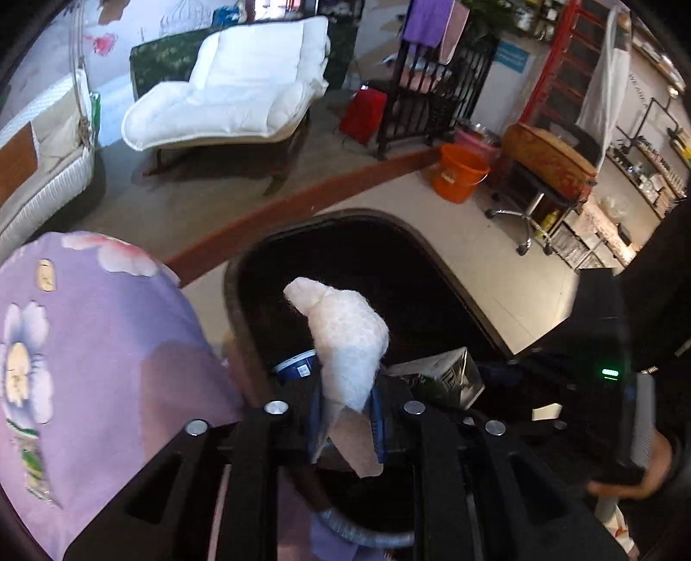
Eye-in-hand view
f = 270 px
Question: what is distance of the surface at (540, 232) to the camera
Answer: It's about 135.2 cm away.

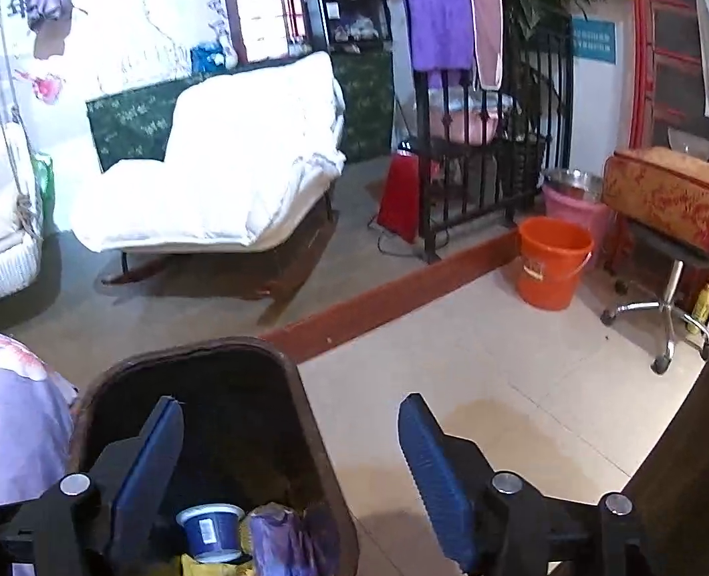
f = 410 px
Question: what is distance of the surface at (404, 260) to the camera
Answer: It's about 151.5 cm away.

